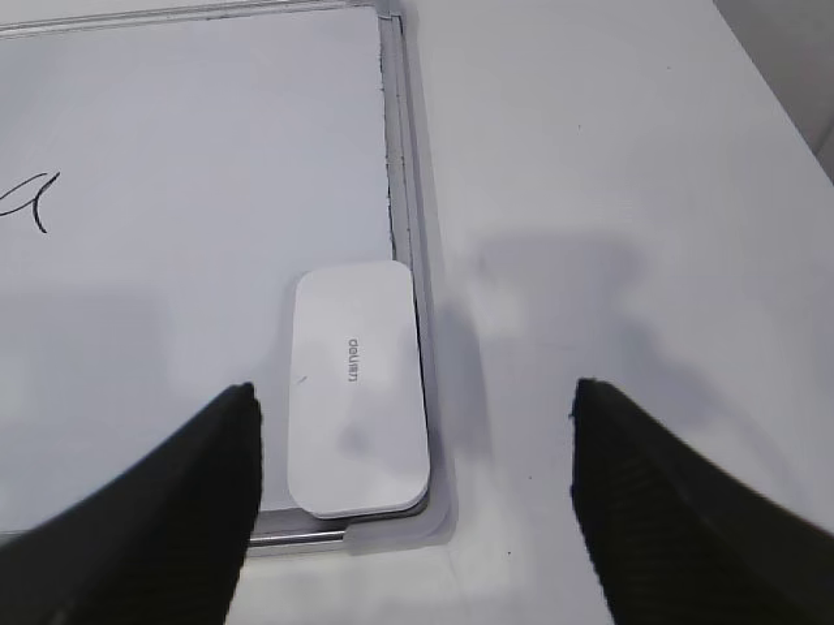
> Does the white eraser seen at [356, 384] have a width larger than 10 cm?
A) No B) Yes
A
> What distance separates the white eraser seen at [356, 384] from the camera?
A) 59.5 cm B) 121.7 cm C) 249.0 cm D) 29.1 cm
D
